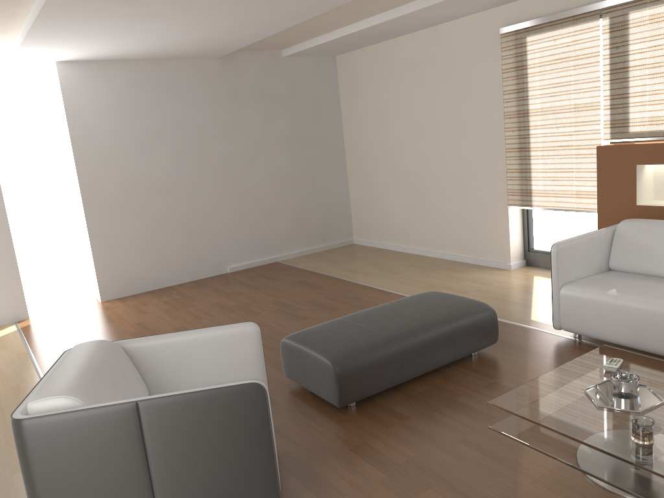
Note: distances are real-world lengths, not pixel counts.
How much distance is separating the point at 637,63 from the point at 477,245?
2.35 meters

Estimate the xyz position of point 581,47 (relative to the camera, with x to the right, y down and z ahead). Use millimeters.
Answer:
(2043, -1650, 4713)

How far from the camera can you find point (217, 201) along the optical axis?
6.84 meters

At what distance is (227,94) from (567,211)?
13.1 ft

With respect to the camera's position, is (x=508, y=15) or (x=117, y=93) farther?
(x=117, y=93)

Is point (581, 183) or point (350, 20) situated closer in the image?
point (581, 183)

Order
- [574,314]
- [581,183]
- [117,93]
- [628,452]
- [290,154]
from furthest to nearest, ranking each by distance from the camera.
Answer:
[290,154], [117,93], [581,183], [574,314], [628,452]

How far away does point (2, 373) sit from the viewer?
437 centimetres

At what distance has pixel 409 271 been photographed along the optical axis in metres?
6.15

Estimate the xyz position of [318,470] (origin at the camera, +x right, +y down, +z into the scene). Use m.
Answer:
(-0.06, 1.03, 2.67)

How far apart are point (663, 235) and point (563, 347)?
3.31ft

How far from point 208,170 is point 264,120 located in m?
0.96

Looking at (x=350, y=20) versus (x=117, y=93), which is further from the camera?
(x=117, y=93)

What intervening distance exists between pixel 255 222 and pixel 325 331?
3.84m

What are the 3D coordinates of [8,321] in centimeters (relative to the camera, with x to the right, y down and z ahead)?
(-323, 73, 575)

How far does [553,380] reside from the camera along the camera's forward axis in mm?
2667

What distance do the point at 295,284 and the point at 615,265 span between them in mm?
3166

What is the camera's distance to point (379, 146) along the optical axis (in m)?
7.16

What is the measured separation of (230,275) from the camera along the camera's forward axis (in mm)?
6864

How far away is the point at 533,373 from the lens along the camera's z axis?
344cm

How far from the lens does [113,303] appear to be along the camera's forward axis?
6130 mm

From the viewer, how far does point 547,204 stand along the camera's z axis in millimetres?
5268

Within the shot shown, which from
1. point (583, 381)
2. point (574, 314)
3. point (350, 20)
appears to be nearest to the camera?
point (583, 381)
